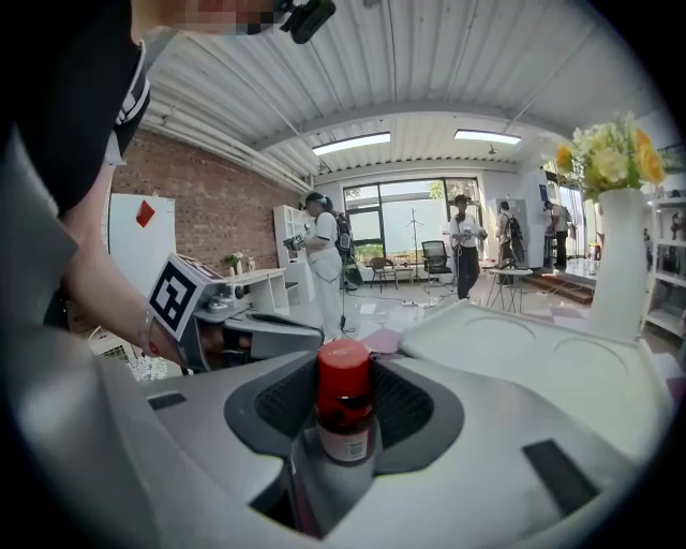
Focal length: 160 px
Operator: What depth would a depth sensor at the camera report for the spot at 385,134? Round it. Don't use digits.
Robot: one hundred ninety centimetres
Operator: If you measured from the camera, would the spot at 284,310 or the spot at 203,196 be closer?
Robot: the spot at 203,196
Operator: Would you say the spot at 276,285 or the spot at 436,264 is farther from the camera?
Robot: the spot at 436,264
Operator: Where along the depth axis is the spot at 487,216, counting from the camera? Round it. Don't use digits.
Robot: three hundred centimetres
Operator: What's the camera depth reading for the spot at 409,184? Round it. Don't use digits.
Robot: three hundred sixty-one centimetres
